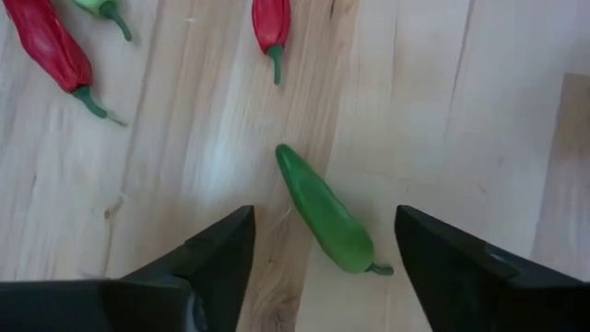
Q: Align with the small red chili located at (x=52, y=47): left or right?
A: left
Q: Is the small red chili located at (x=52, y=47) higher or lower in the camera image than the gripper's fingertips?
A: higher
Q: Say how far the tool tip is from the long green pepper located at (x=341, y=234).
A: about 8 millimetres
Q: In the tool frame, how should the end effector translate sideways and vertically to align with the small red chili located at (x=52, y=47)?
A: 97 millimetres left, 60 millimetres up
